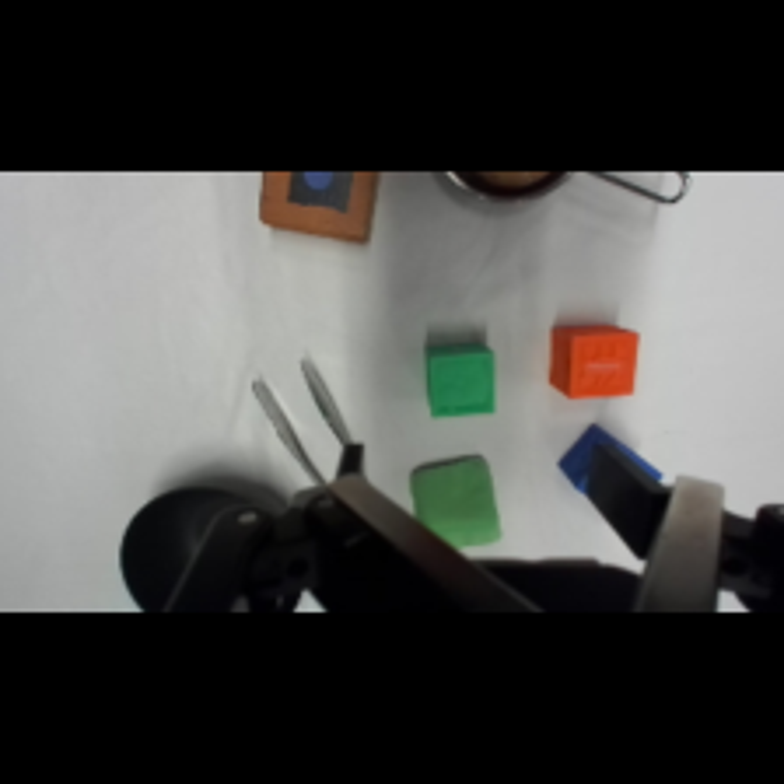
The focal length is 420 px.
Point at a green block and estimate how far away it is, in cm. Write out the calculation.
Position in the image: (460, 376)
Edge pixels: (428, 381), (491, 381)
Apparent span = 491 - 428 = 63 px
Physical span: about 5.5 cm
Depth = focal length * physical span / apparent span = 420 * 5.5 / 63 = 36.7 cm
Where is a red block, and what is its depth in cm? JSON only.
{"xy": [593, 362], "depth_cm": 36.3}
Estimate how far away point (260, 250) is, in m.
0.393
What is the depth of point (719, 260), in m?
0.391
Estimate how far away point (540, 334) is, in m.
0.409
